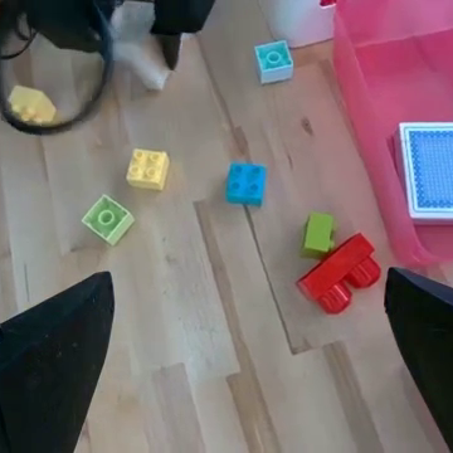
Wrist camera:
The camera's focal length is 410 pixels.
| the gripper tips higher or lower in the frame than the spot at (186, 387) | higher |
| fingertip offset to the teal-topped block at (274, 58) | 0.042 m to the right, 0.065 m up, 0.340 m forward |
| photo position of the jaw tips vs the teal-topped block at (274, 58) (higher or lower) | lower |
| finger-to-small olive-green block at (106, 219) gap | 0.283 m |
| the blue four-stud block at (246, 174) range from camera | 0.366 m |
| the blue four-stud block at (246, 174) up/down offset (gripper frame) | 0.033 m down |
